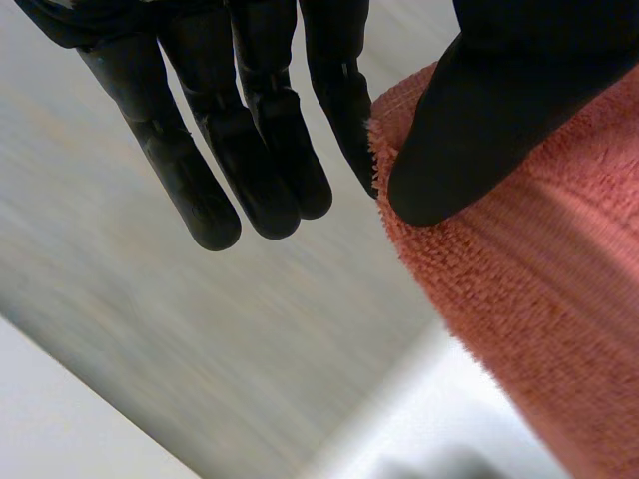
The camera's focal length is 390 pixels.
From the lens, the spot at [379, 235] is about 57 cm away.
From the lens, the spot at [237, 397] is about 55 cm away.
From the lens, the spot at [319, 333] is about 56 cm away.
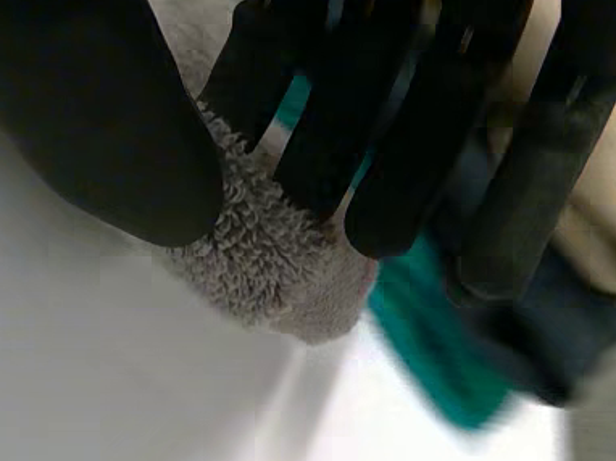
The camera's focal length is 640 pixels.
From the lens, the spot at [613, 289] is about 21 cm away.
From the lens, the spot at [437, 381] is about 25 cm away.
From the lens, the spot at [200, 332] is about 19 cm away.
